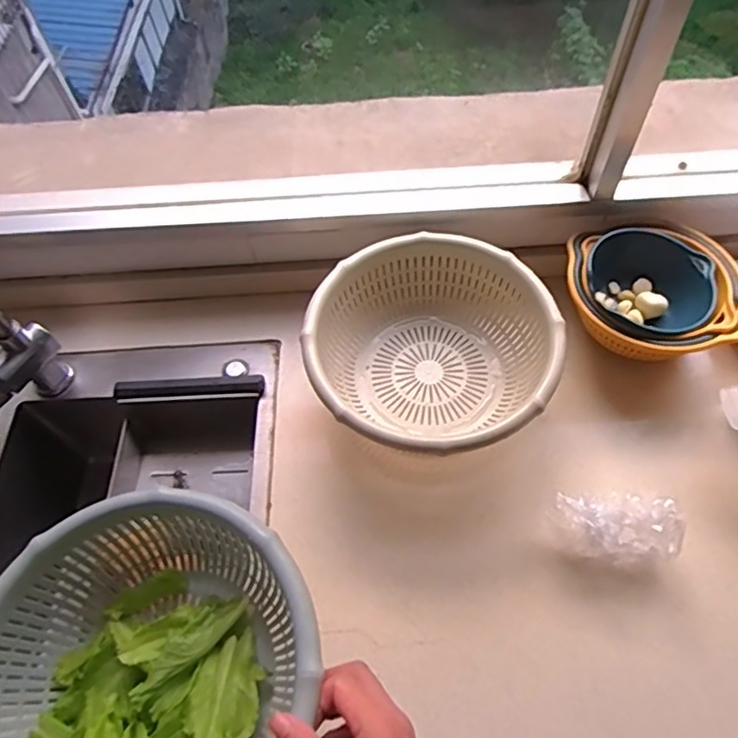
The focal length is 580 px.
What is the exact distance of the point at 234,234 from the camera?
754 millimetres

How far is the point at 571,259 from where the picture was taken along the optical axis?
2.338ft

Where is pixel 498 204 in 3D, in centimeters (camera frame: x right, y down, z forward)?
(16.4, -20.8, 73.5)

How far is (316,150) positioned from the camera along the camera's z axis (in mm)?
835

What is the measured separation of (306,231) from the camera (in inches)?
29.63

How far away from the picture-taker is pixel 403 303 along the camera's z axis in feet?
2.53

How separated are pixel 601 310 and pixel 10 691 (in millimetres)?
685

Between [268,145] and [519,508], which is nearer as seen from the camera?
[519,508]

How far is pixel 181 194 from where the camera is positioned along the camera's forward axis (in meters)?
0.76

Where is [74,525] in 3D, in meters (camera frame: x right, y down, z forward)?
(-0.254, 0.135, 0.501)

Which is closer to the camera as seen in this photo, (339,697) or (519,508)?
(339,697)

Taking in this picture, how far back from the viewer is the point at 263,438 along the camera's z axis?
0.71m

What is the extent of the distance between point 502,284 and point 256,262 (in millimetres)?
328

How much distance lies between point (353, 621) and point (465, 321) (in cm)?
39.9

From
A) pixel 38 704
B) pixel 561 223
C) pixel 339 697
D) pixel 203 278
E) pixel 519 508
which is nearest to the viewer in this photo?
pixel 339 697

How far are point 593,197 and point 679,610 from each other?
0.47m

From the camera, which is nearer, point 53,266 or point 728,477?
point 728,477

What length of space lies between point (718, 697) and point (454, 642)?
24.4 cm

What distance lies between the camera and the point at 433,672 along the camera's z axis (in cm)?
56.2

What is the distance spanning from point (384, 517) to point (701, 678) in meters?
0.34

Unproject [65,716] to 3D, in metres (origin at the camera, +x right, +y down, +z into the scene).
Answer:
(-0.264, 0.302, 0.505)

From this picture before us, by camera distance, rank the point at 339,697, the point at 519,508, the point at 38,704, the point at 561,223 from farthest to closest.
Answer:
the point at 561,223 > the point at 519,508 > the point at 38,704 > the point at 339,697

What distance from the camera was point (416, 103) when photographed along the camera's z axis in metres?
0.89
